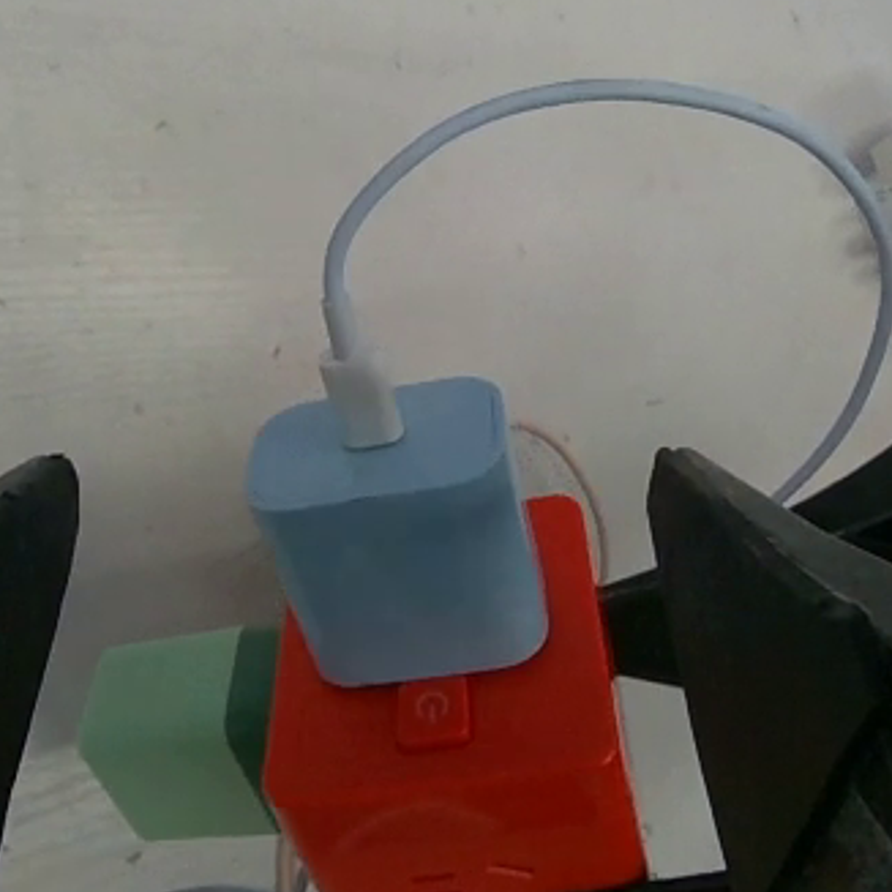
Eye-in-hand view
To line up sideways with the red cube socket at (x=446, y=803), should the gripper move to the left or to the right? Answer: right
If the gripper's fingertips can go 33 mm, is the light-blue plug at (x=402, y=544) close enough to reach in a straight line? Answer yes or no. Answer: yes
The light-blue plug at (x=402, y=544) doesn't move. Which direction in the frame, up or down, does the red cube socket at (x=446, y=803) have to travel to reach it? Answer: up
